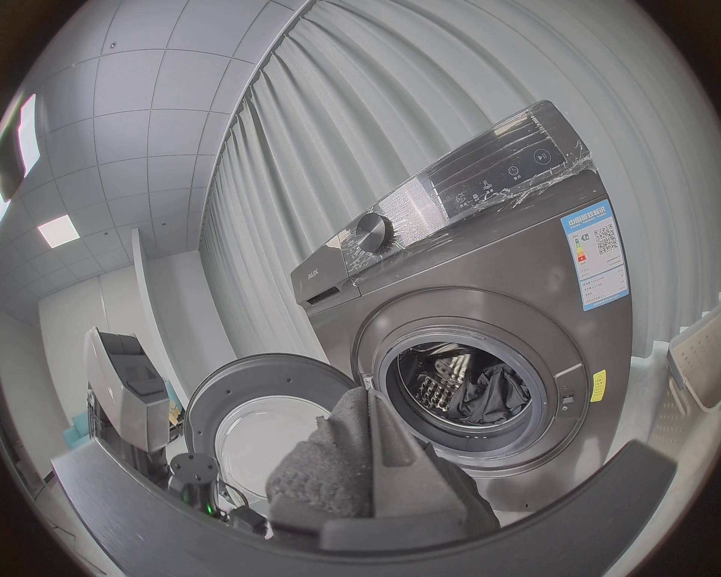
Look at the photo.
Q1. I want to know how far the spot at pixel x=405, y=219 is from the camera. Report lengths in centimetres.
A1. 25 centimetres from the camera.

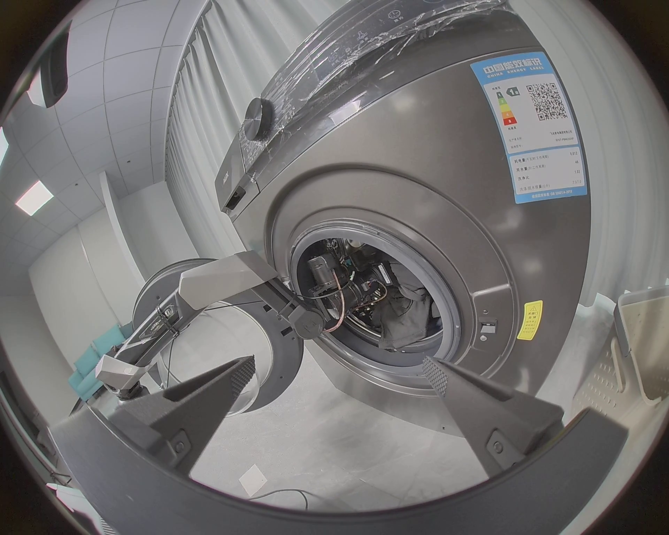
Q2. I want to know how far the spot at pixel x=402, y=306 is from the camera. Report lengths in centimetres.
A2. 41 centimetres from the camera.

